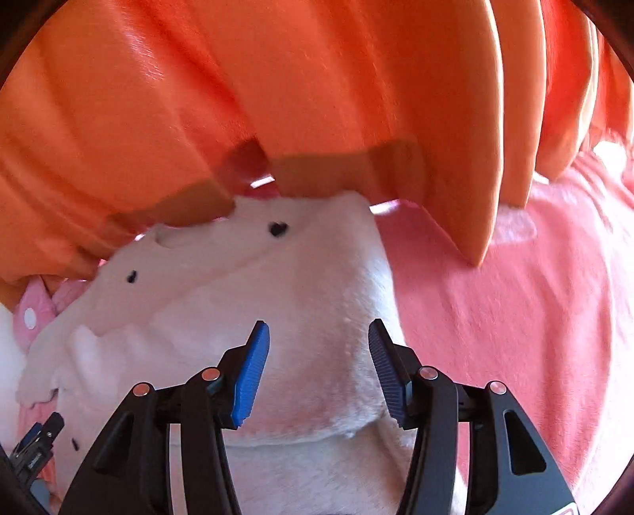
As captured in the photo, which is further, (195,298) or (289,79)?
(195,298)

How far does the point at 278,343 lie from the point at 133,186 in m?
0.229

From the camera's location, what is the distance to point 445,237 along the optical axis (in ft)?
0.671

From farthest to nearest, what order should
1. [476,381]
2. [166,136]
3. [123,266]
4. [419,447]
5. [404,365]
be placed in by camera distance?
1. [123,266]
2. [166,136]
3. [476,381]
4. [404,365]
5. [419,447]

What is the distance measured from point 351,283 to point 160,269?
22.3 centimetres

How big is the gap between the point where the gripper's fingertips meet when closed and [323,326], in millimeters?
41

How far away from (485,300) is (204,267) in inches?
10.39

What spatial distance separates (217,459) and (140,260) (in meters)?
0.307

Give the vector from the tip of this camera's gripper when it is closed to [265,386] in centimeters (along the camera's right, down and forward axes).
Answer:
(-3.7, 4.6, 2.1)

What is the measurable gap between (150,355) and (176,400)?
17.4 cm

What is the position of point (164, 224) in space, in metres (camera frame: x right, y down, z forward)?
(-0.200, -0.055, 0.270)

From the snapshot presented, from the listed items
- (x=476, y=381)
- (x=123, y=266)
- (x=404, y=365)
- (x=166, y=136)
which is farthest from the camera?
(x=123, y=266)

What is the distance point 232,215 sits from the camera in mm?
260

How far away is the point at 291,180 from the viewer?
222mm

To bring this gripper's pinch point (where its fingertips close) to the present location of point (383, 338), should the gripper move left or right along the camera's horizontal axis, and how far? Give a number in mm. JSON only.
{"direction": "right", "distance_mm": 27}

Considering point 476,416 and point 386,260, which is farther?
point 386,260

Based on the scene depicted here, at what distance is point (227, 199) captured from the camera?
10.18 inches

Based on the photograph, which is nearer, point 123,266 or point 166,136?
point 166,136

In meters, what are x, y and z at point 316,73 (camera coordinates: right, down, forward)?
(-0.001, -0.139, 0.135)

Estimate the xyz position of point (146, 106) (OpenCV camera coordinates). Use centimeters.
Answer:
(-15.5, -14.4, 14.3)

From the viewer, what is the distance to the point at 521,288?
0.153 m

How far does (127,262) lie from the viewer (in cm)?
26.5

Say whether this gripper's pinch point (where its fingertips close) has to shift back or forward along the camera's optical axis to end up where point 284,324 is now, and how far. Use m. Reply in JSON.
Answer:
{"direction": "forward", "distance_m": 0.052}

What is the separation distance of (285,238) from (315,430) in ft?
0.552

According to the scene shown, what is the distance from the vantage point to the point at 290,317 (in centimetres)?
18.3

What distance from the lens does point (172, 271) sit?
0.243 meters

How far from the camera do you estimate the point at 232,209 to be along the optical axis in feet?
0.879
